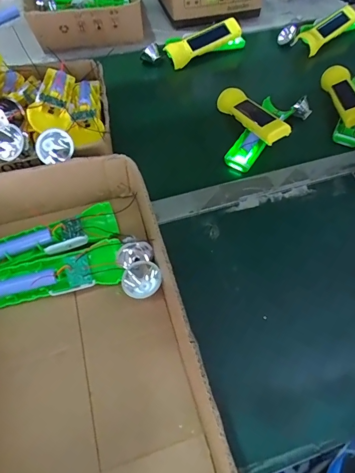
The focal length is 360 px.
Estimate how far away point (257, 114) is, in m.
0.559
